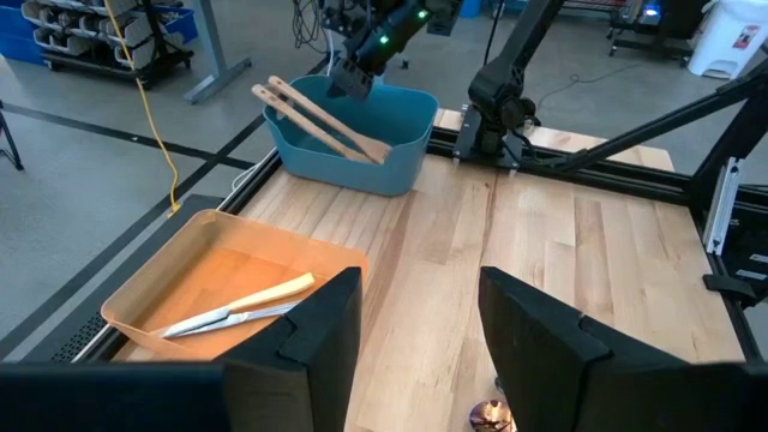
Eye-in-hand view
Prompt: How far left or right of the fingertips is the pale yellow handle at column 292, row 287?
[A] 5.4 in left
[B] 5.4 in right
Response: A

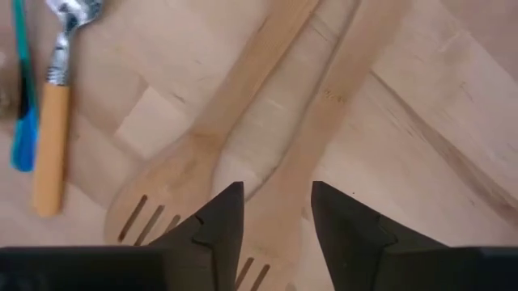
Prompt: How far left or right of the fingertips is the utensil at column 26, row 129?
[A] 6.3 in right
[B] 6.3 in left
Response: B

